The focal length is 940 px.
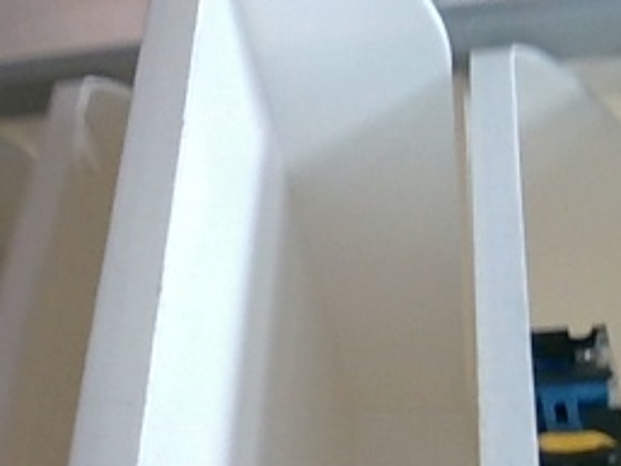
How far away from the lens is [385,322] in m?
0.338

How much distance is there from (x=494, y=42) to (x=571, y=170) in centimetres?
5.2

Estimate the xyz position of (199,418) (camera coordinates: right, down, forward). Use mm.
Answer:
(-27, 46, 228)

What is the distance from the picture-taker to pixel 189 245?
9.11 inches

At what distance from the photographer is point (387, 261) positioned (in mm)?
323

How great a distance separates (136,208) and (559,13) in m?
0.171

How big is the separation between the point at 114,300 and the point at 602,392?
0.452ft

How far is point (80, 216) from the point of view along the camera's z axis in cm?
28.7

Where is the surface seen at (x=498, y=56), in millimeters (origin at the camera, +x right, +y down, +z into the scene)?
(54, -51, 293)

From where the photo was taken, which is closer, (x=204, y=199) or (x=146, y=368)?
(x=146, y=368)

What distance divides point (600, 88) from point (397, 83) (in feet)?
0.219

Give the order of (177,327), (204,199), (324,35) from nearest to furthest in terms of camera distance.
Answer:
(177,327) → (204,199) → (324,35)

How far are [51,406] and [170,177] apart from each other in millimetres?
113

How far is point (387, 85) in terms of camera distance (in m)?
0.285

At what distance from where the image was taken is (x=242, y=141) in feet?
0.883

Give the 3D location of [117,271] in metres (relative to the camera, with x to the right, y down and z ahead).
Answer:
(-0.034, 0.007, 0.163)

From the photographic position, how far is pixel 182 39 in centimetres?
19.1

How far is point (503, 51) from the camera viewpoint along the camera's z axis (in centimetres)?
29.4

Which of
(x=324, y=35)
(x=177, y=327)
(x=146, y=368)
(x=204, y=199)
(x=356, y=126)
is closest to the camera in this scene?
(x=146, y=368)

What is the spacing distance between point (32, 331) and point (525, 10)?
172mm

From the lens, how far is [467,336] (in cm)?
30.5

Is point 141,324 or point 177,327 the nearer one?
point 141,324

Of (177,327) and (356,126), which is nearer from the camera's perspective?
(177,327)
